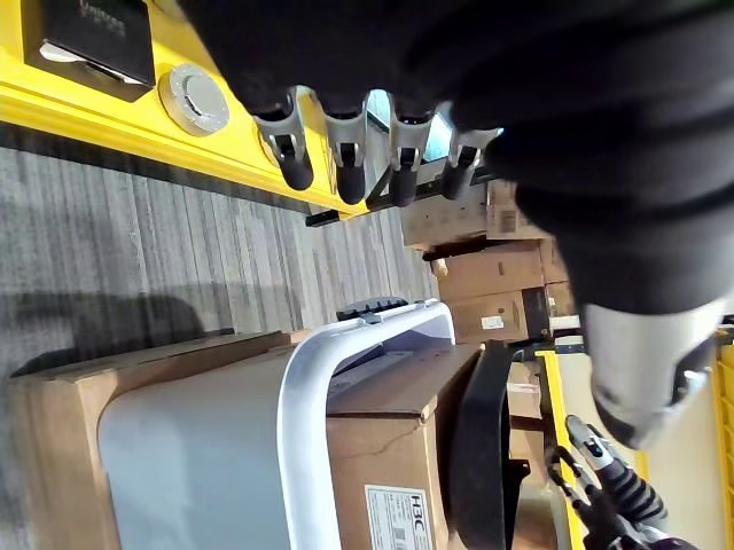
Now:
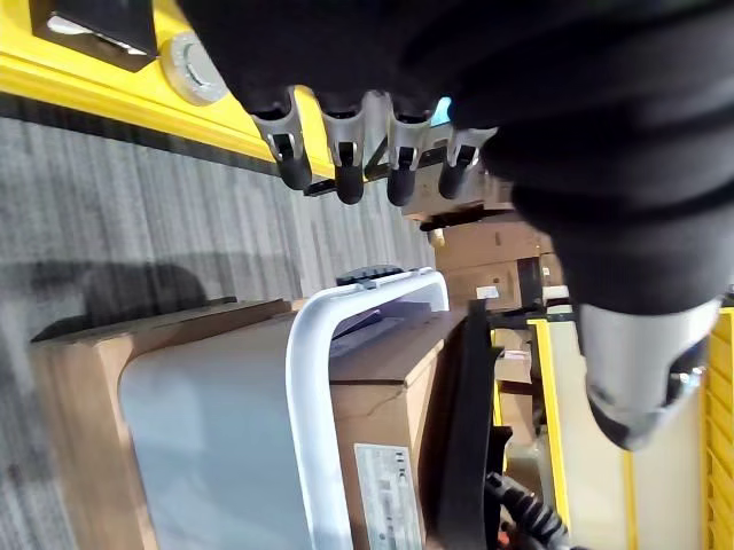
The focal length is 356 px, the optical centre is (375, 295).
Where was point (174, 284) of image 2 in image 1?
[169, 316]
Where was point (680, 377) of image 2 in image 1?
on the gripper
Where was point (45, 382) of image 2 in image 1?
[22, 421]
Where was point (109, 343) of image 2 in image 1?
[91, 380]
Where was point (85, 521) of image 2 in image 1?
out of view
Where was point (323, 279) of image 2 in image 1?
[325, 309]
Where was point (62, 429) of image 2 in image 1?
[37, 473]
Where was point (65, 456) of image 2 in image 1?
[39, 504]
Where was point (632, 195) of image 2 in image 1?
on the gripper
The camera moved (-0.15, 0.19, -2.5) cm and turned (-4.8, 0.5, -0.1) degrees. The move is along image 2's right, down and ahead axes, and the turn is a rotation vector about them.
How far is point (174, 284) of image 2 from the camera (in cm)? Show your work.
Same point in image 1: (169, 316)
Lens distortion: small
With the camera's turn undone = (169, 316) rotated by (4.8, -0.5, 0.1) degrees = (165, 286)
Parallax in x = 165 - 174 = -9 px, too small to triangulate
Estimated depth ~ 61.7 cm
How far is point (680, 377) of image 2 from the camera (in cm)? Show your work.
Same point in image 1: it moves with the camera, so can't triangulate
Estimated depth ~ 10.2 cm
